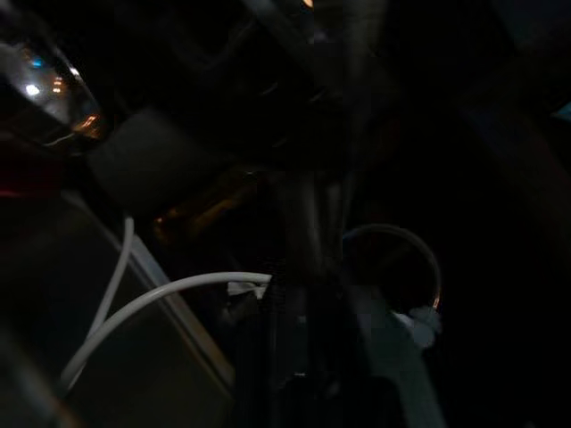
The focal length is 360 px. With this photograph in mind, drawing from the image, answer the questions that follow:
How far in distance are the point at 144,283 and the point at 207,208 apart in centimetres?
12.5

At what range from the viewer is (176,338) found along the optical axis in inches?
17.67

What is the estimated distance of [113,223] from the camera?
0.443m

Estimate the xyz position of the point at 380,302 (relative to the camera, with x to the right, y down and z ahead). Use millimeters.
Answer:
(21, 20, 76)

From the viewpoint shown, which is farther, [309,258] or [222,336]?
[222,336]

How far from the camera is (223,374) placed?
46.5cm

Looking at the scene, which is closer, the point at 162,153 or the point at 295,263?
the point at 295,263

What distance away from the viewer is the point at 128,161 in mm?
417

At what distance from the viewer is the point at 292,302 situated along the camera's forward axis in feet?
0.254

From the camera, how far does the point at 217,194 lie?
1.596 ft

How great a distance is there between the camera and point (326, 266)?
3.27 inches

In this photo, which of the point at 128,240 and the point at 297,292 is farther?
the point at 128,240

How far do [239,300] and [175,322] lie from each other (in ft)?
0.343

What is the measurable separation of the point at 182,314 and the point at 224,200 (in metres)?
0.159

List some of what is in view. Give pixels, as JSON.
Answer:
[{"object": "ladle handle", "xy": [314, 215]}]

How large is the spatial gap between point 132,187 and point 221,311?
0.219 metres

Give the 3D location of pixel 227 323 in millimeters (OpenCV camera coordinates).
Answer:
(-79, 166, 513)

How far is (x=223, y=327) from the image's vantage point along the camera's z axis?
50.2cm
